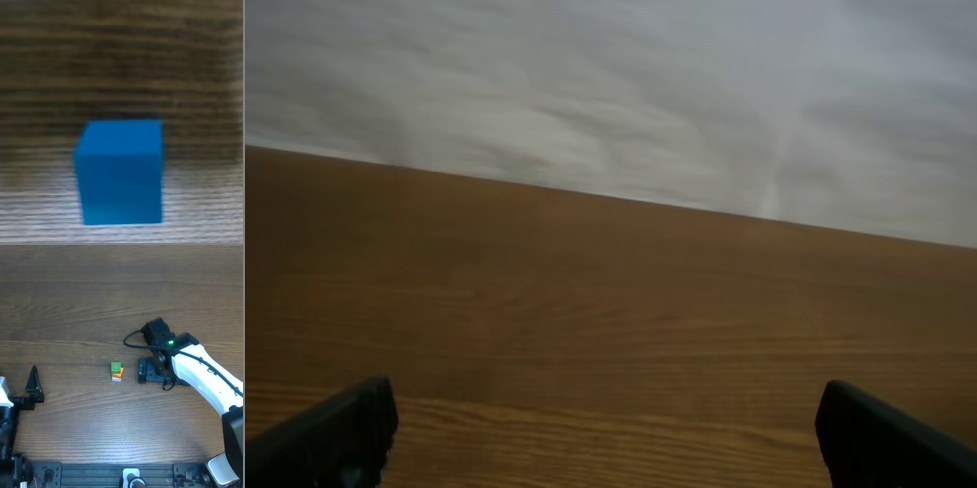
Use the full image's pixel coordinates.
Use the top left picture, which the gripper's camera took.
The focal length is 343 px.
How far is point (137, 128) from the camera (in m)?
0.113
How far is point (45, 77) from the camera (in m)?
0.114
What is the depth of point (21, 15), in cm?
10.6
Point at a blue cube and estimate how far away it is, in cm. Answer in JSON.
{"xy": [120, 170], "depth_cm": 9.9}
